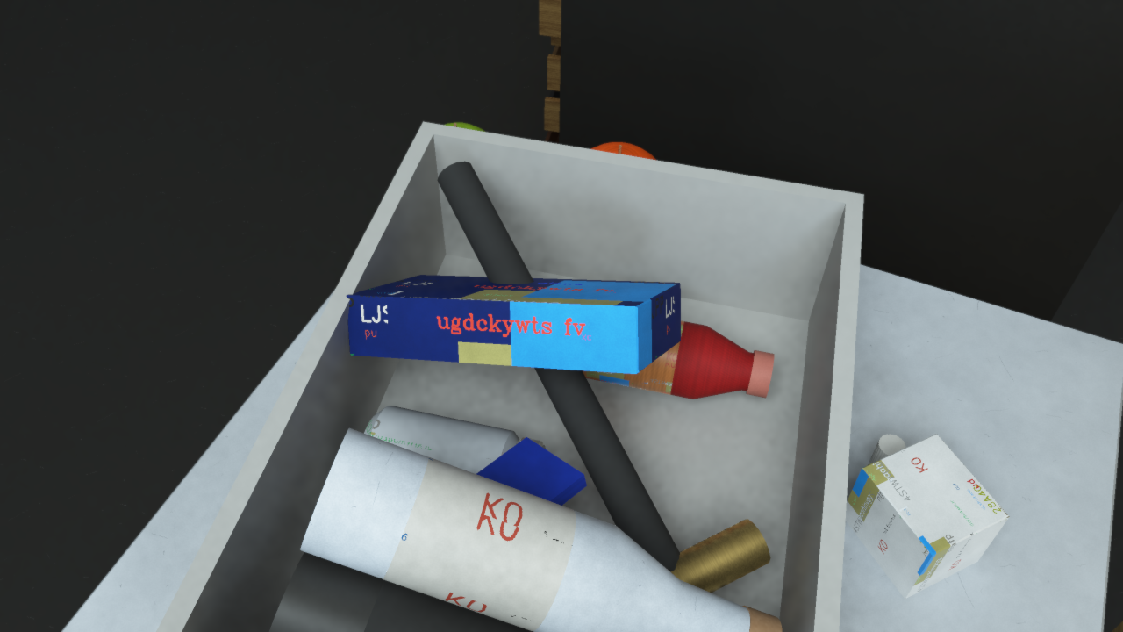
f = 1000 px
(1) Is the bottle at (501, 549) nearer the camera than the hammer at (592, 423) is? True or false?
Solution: true
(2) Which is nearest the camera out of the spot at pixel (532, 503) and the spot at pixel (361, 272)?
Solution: the spot at pixel (532, 503)
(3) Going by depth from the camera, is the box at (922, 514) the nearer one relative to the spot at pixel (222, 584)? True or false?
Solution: false
